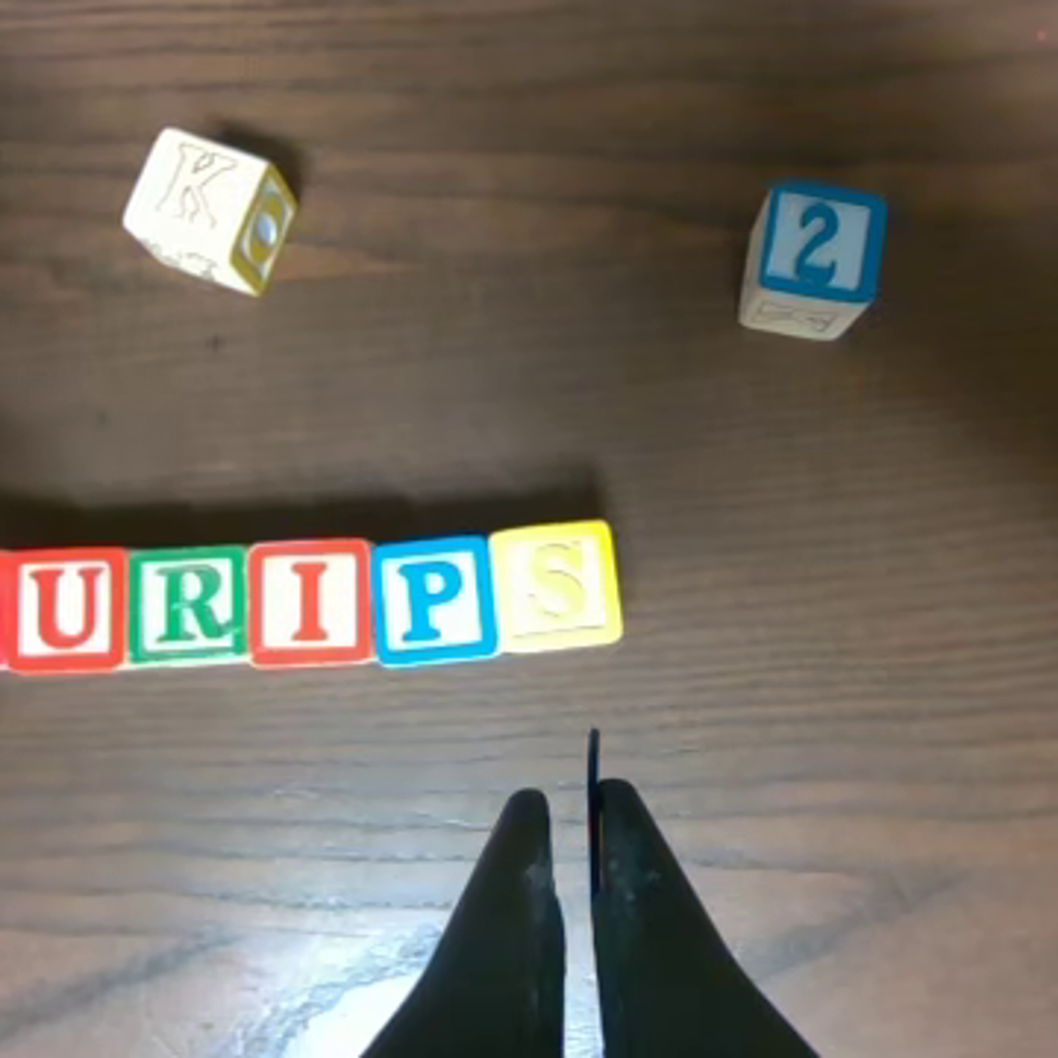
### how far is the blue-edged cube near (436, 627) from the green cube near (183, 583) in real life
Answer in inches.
About 2.5 inches.

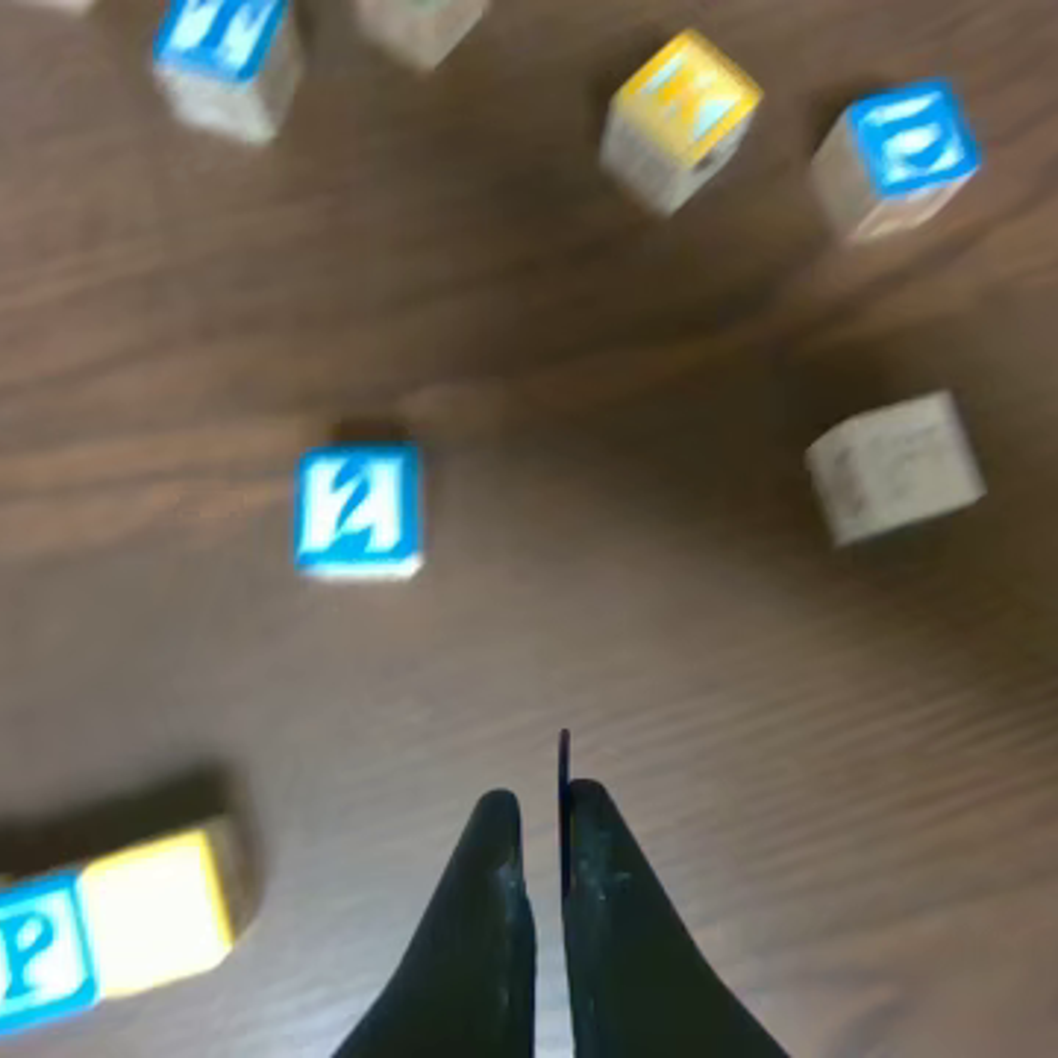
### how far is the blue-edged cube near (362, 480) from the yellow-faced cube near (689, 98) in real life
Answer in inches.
About 5.6 inches.

